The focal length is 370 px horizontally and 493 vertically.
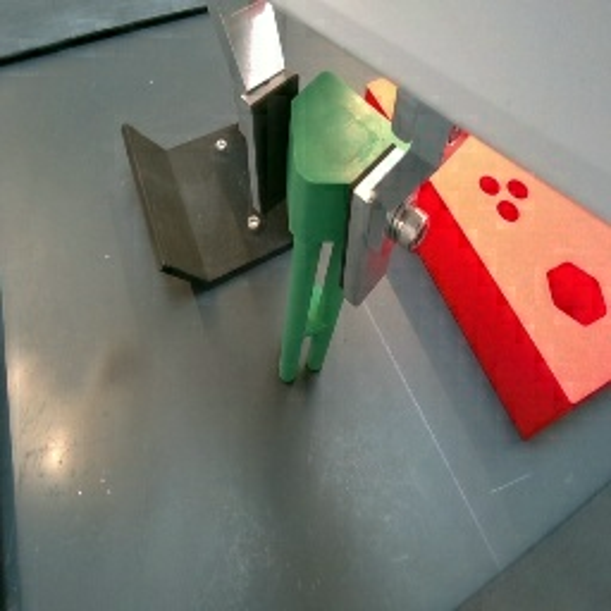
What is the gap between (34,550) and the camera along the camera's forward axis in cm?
20.6

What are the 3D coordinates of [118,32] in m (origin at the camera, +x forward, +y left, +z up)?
(0.413, 0.202, 0.230)

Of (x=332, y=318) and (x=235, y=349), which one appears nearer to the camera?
(x=332, y=318)

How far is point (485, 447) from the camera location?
237 millimetres

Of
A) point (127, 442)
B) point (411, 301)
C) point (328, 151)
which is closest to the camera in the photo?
point (328, 151)

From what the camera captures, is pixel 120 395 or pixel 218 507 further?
pixel 120 395

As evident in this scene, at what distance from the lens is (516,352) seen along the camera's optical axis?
0.226 m

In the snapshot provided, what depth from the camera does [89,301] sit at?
27.3cm

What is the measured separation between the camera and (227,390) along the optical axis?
0.248 metres

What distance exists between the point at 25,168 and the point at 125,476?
24.0 centimetres

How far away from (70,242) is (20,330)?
0.206 feet

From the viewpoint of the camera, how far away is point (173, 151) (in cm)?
33.0

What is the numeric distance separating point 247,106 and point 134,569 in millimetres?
192

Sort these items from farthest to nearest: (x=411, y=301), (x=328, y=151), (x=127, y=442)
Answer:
(x=411, y=301) > (x=127, y=442) > (x=328, y=151)

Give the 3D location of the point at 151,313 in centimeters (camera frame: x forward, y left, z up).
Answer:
(27.0, 10.7, -0.5)

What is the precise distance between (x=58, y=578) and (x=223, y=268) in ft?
0.562

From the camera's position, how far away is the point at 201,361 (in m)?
0.256

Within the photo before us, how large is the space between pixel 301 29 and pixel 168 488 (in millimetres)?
391

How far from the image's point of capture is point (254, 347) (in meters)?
0.262

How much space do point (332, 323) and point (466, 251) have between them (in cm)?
10.2

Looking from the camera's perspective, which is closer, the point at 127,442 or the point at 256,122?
the point at 256,122

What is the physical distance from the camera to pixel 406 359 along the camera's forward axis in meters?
0.261

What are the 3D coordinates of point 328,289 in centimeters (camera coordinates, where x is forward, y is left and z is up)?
(19.8, -1.6, 0.6)
